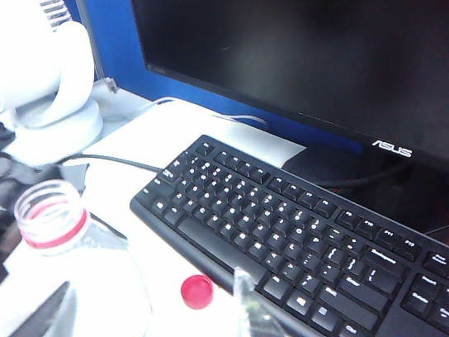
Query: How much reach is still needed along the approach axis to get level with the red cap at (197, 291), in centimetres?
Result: 17.6 centimetres
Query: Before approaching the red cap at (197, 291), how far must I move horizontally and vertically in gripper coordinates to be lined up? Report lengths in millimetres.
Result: 13 millimetres right; 243 millimetres down
